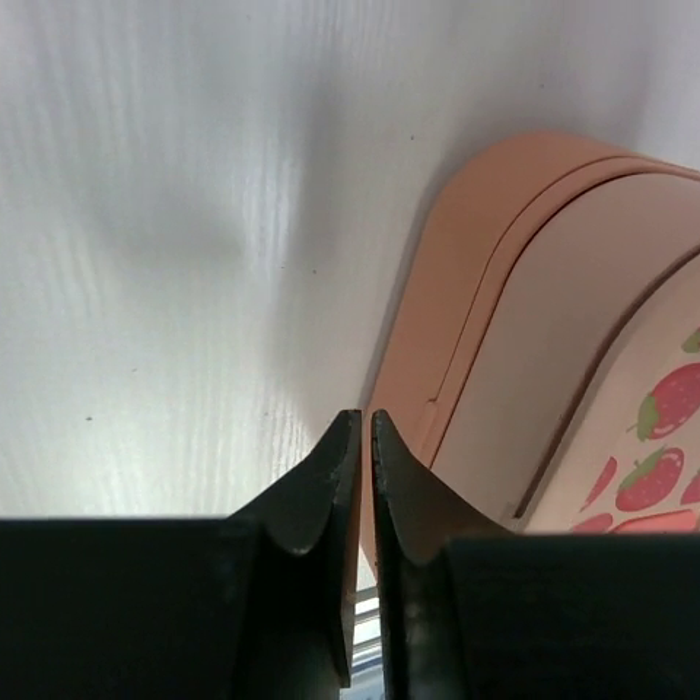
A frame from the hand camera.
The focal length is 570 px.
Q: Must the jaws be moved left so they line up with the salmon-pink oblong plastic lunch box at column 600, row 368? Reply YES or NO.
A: NO
